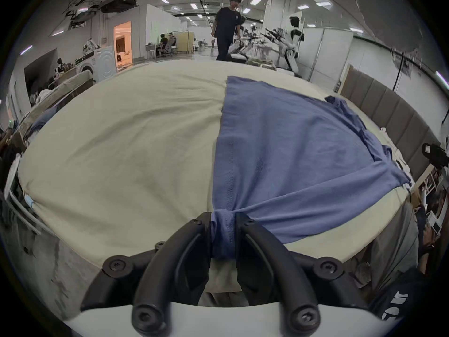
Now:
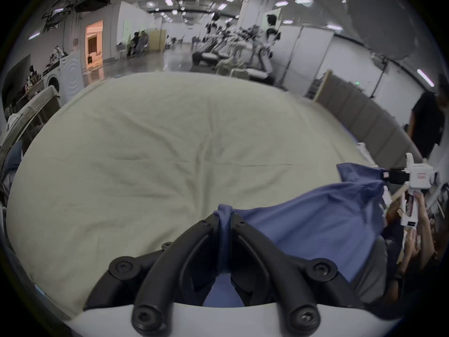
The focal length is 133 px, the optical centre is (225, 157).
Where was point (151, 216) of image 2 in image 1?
[210, 108]
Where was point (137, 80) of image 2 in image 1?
[179, 62]
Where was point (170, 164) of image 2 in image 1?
[224, 91]
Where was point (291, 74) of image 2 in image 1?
[317, 75]
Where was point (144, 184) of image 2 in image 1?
[203, 96]
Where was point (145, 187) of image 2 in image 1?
[204, 97]
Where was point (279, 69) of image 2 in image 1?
[306, 70]
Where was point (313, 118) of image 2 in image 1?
hidden
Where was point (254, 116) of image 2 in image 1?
[284, 86]
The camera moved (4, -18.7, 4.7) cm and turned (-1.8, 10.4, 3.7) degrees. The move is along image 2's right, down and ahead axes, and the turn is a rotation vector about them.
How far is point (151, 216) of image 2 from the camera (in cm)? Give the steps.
Same point in image 1: (210, 108)
Lens distortion: too large to triangulate
Estimated depth ~ 17.6 cm
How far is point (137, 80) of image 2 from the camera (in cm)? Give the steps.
Same point in image 1: (179, 62)
Lens distortion: too large to triangulate
Estimated depth ~ 55.9 cm
